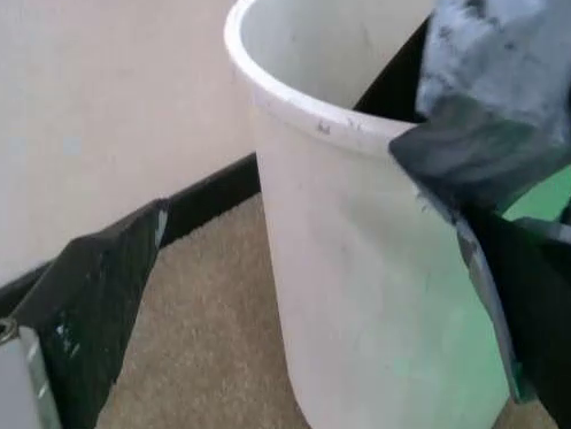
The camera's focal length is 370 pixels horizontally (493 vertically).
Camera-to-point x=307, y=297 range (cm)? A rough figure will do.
About 25cm.

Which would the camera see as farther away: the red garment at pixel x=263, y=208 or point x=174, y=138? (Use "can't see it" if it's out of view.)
can't see it

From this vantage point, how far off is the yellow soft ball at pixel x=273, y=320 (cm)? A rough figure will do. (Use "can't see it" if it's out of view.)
can't see it

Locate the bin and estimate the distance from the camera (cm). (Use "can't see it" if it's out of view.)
x=364, y=327, 23cm

